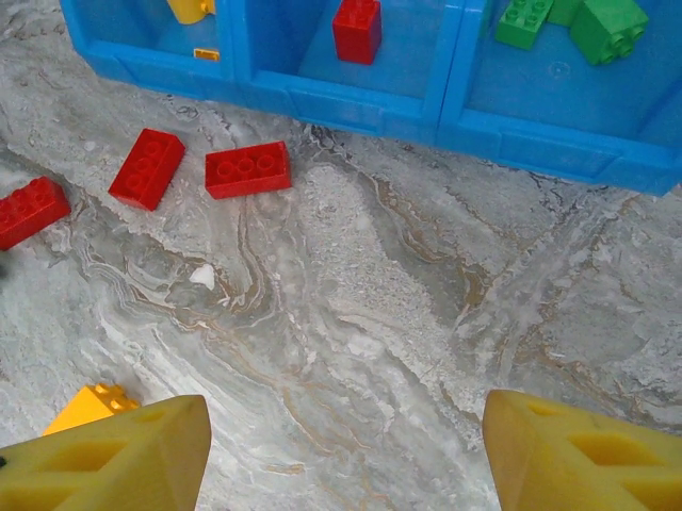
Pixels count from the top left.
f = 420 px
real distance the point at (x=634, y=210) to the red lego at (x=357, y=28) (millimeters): 251
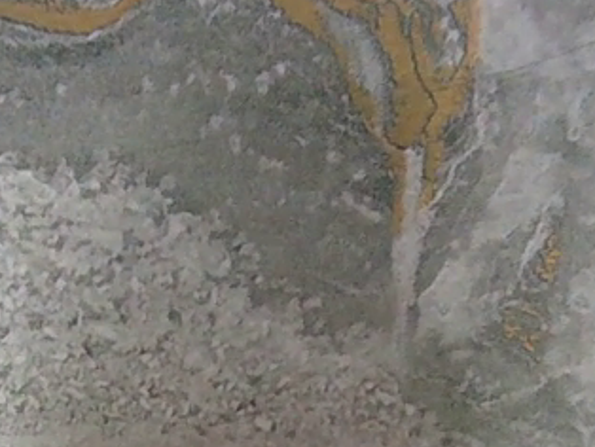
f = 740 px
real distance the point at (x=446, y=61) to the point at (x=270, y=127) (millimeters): 22
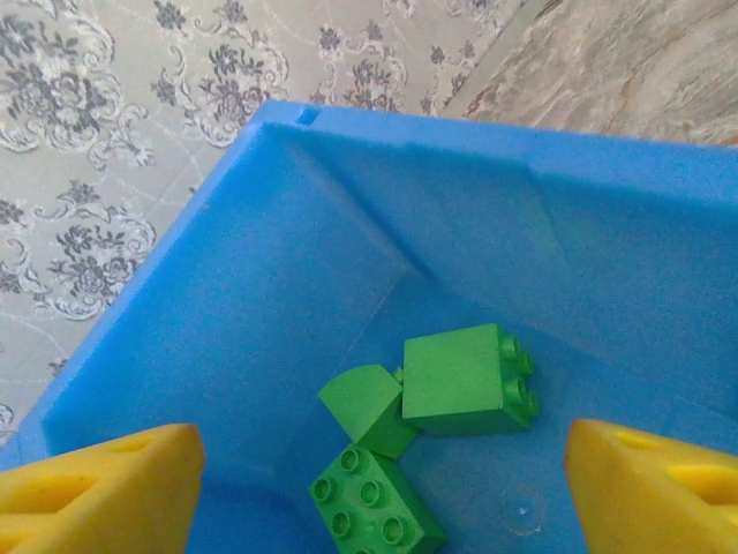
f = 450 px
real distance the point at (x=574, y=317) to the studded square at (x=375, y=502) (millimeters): 98
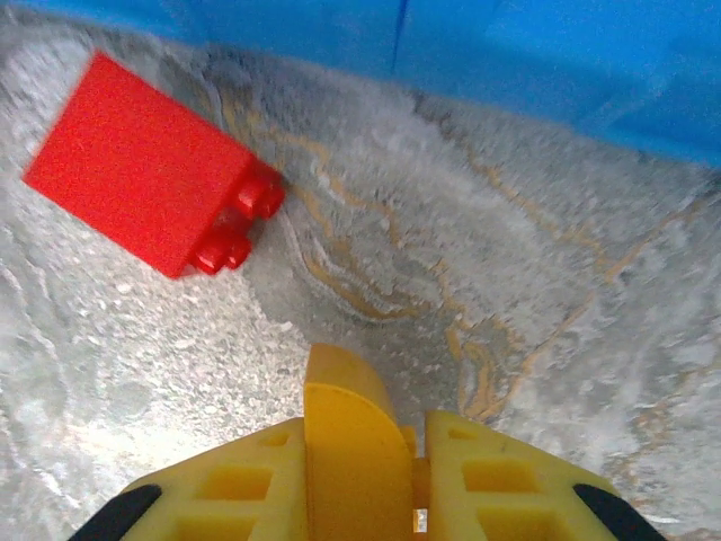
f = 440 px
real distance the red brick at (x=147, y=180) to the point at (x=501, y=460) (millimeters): 85
